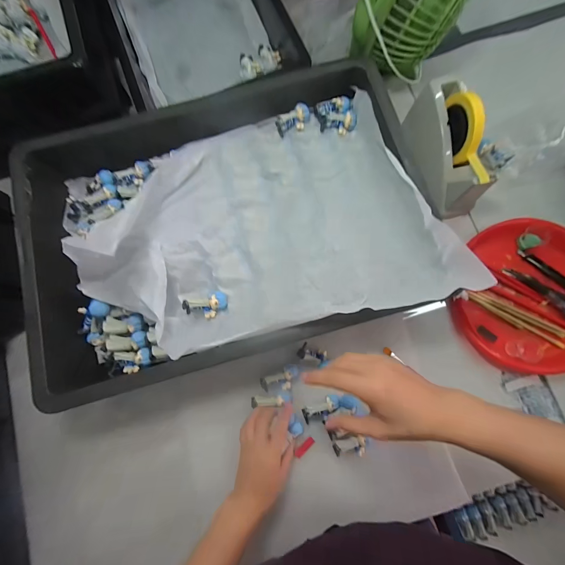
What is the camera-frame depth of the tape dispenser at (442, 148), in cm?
47.7
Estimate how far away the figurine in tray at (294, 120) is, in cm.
47.7
